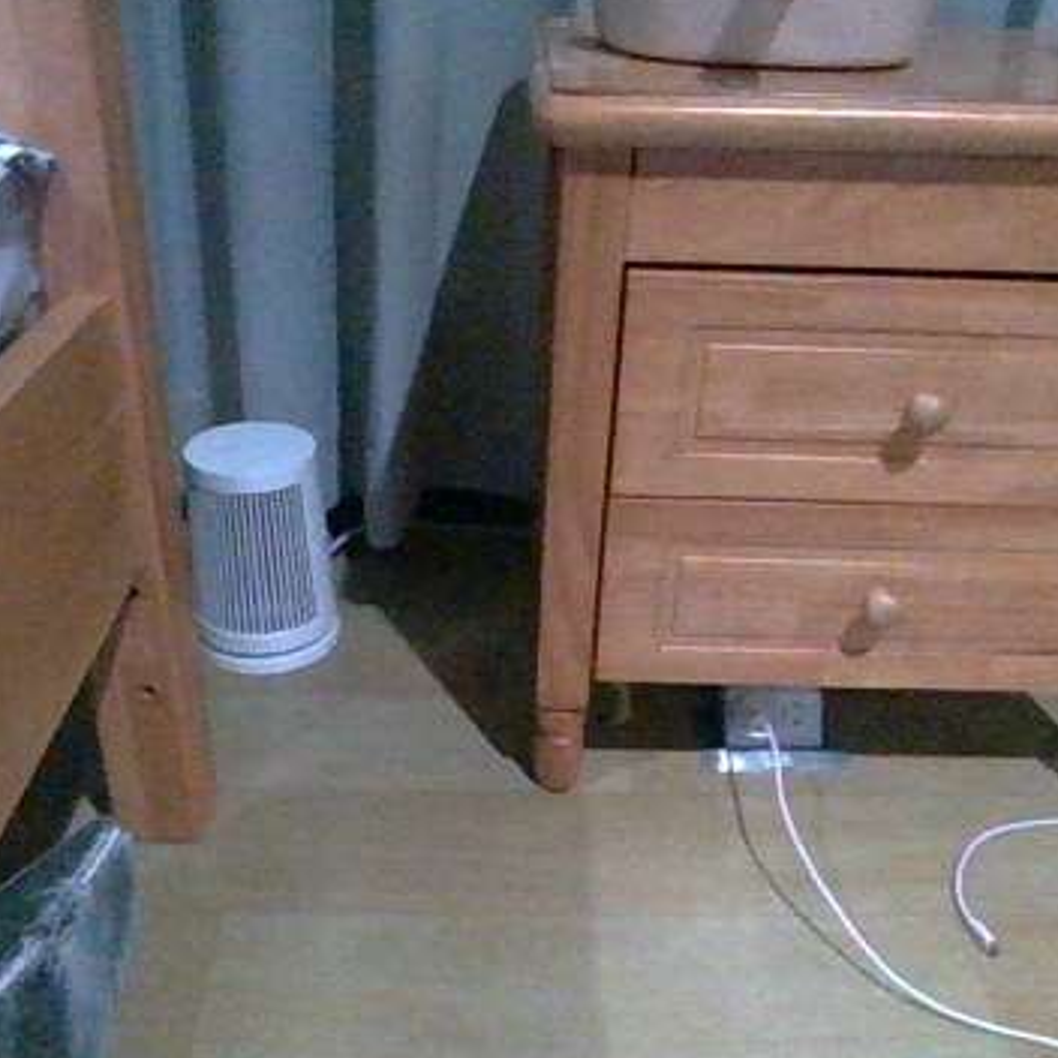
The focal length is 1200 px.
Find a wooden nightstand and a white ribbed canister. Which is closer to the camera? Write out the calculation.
Wooden nightstand: at (936, 347), depth ≈ 73.6 cm
White ribbed canister: at (259, 545), depth ≈ 101.4 cm
Depths: 73.6 < 101.4
Closer: wooden nightstand
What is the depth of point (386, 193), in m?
1.047
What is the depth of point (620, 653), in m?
0.870
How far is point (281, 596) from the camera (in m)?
1.048
